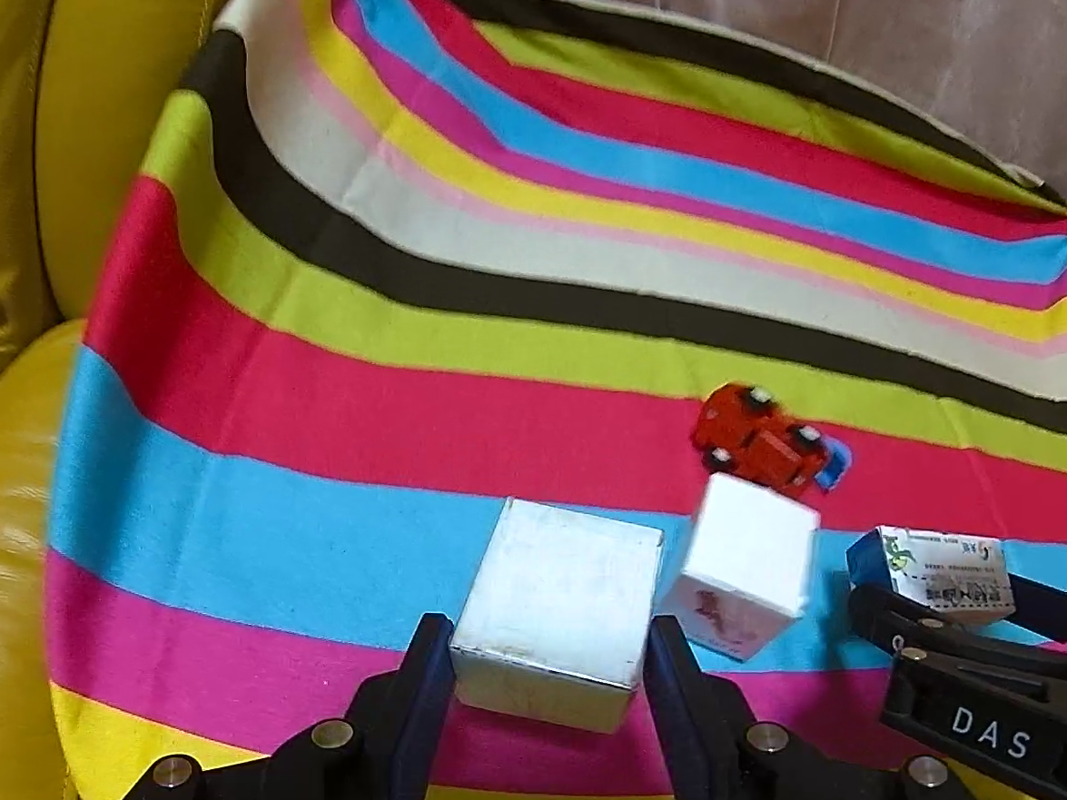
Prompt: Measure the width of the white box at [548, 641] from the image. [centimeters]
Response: The width across the white box at [548, 641] works out to 3.7 centimeters.

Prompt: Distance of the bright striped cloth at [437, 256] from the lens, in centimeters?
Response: Relative to the camera, the bright striped cloth at [437, 256] sits at a depth of 28.8 centimeters.

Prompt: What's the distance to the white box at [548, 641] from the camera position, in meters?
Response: The range from the camera to the white box at [548, 641] is 0.108 meters.

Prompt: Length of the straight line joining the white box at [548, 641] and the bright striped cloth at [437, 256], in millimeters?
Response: A straight line from the white box at [548, 641] to the bright striped cloth at [437, 256] would be 245 millimeters long.

